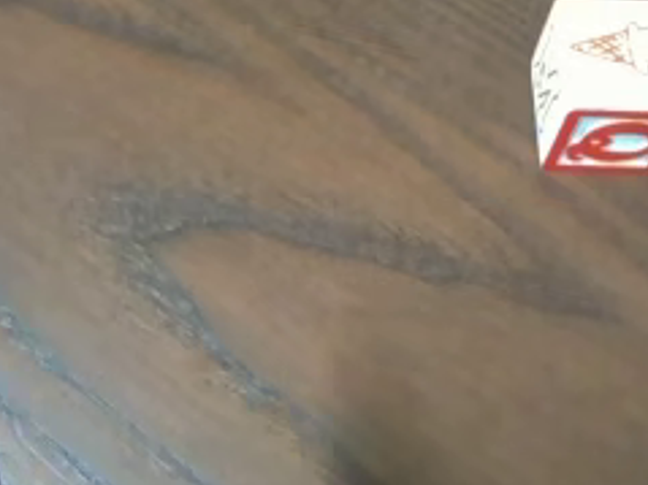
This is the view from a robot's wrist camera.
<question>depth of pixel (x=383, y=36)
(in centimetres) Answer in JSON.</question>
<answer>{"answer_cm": 22.1}</answer>
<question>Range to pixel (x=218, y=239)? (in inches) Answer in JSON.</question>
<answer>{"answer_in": 7.9}</answer>
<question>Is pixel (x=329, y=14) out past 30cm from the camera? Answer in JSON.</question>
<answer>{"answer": false}</answer>
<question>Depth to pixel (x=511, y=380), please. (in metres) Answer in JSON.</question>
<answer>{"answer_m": 0.188}</answer>
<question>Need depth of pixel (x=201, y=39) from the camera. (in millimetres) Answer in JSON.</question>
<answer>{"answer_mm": 221}</answer>
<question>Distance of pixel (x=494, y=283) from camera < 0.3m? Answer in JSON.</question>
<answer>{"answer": true}</answer>
